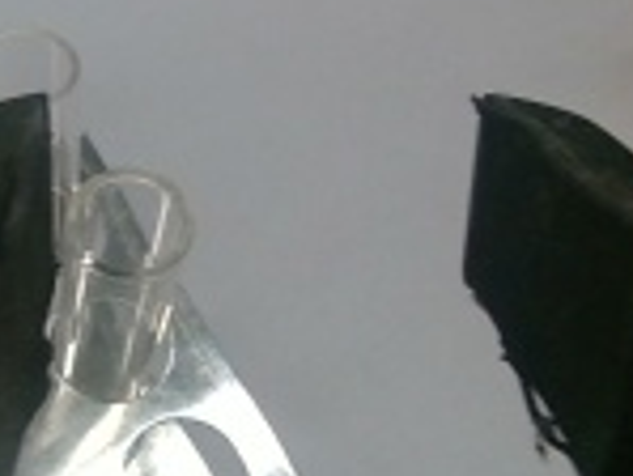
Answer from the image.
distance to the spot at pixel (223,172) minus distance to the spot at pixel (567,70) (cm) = -7
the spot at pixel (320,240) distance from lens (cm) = 25
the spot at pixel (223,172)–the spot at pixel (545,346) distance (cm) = 17
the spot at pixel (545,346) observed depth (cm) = 9
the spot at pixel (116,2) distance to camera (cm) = 28
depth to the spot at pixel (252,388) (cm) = 22
